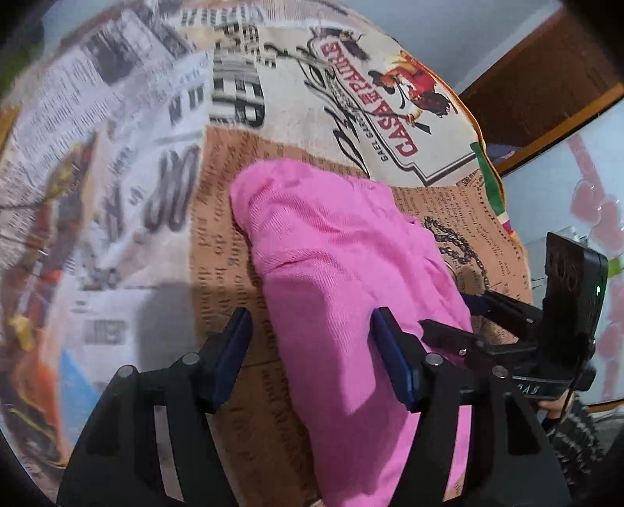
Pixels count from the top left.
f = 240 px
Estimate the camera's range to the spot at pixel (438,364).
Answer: Around 7.1 cm.
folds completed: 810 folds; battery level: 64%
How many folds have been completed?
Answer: 810 folds
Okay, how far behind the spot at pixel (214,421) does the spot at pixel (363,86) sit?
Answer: Around 22.5 cm.
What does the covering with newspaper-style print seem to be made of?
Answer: It seems to be made of printed fabric.
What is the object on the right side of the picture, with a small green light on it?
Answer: It is a black robotic gripper device.
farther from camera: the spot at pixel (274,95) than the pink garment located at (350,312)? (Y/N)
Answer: Y.
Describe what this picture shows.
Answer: A pink piece of cloth lies on a surface covered in newspaper-style print, with black gripper jaws in the foreground and another black gripper device reaching in from the right.
